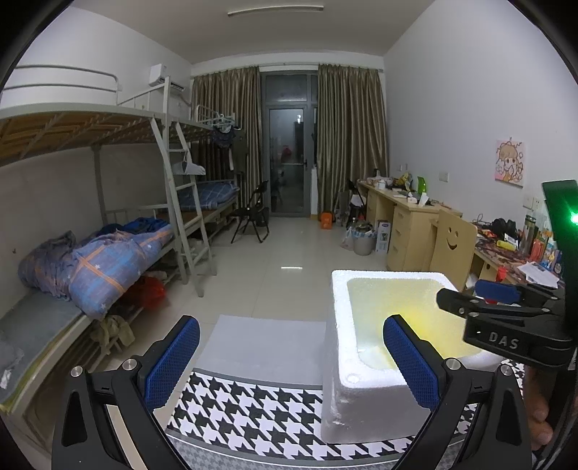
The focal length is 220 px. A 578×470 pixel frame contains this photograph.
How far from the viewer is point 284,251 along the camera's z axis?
2597mm

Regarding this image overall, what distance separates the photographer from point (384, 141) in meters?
3.12

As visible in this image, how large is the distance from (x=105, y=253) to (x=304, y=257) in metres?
1.95

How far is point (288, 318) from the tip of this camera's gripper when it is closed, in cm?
147.2

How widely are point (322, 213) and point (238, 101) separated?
2341 millimetres

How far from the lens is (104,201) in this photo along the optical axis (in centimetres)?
167.0

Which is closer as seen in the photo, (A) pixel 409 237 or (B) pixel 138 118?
(B) pixel 138 118

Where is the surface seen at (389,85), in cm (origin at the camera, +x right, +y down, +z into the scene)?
(161.8, -270.7, 258.9)

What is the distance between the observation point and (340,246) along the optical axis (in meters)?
2.74

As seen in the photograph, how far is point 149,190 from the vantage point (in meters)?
2.44

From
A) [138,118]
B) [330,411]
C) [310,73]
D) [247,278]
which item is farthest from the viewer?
[310,73]

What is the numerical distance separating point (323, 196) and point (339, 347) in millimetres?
3548

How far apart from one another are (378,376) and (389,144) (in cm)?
383.3

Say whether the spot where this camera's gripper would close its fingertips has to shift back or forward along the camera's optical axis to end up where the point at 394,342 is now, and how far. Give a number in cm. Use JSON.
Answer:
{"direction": "back", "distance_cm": 3.7}

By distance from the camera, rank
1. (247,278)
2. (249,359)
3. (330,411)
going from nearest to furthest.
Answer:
(330,411) < (249,359) < (247,278)

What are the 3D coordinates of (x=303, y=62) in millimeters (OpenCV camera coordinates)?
(217, -3116, 2670)

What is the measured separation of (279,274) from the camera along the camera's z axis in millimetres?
2100

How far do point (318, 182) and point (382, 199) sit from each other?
4.568 ft

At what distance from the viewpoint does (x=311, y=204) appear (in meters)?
3.76

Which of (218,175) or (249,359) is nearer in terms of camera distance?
(249,359)

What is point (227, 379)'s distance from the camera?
29.8cm

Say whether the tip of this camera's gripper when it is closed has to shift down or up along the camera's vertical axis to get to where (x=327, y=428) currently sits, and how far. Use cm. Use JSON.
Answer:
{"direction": "down", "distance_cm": 15.2}

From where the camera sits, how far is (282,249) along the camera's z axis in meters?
2.65

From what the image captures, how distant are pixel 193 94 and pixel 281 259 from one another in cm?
335.5

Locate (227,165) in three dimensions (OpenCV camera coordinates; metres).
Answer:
(-1.035, -1.418, 3.361)

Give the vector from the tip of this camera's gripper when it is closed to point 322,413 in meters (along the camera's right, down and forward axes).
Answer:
(0.040, 0.165, 0.089)

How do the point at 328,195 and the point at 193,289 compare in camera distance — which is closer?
the point at 193,289
